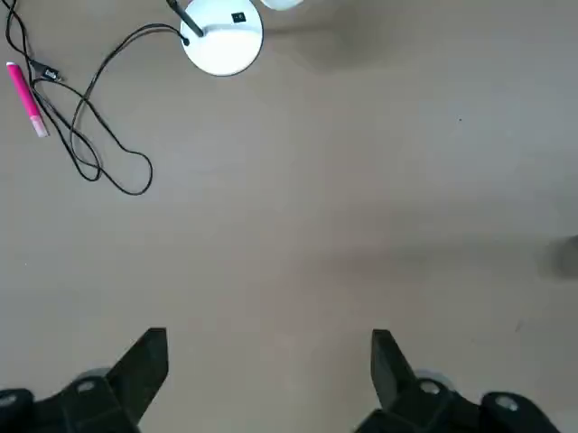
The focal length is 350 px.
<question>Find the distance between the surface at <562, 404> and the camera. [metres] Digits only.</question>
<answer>0.67</answer>
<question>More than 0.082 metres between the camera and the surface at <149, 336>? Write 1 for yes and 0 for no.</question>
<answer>1</answer>
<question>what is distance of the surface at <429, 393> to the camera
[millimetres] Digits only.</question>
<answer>93</answer>
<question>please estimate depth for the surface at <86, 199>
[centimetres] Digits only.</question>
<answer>64</answer>
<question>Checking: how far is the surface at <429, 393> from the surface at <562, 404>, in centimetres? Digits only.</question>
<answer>81</answer>
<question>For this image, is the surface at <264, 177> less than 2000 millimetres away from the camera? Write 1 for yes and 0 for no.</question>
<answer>1</answer>
